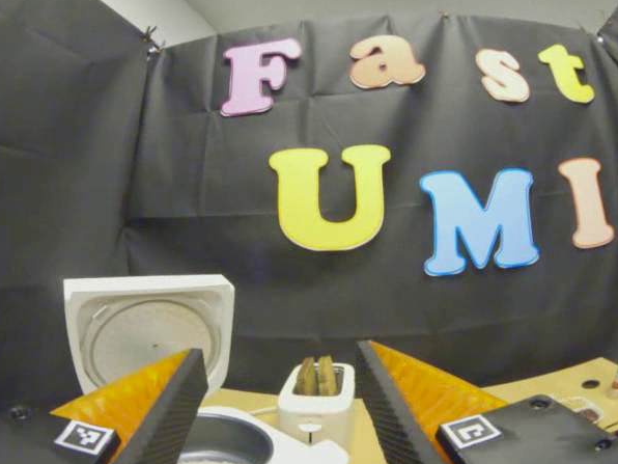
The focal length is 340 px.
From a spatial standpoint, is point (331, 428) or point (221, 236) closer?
point (331, 428)

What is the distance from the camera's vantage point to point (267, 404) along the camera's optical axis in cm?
78.3

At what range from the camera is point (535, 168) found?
0.817m

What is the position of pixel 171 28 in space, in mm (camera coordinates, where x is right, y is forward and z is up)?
(-1061, 2003, 1836)

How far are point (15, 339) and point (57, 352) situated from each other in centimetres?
15.1

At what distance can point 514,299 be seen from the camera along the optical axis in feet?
2.582

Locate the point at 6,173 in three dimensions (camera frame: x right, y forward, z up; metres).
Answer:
(-0.779, 0.579, 0.153)

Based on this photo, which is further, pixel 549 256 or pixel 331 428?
pixel 549 256

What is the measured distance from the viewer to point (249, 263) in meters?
0.933

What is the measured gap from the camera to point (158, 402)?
9.6 cm

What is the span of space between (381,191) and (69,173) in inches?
36.47

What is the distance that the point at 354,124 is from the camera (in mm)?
940

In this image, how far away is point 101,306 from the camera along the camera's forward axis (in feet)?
1.184

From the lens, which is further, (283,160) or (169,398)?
(283,160)

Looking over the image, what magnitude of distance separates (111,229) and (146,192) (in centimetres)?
19.4

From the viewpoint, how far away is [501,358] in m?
0.770

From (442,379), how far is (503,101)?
1089 mm
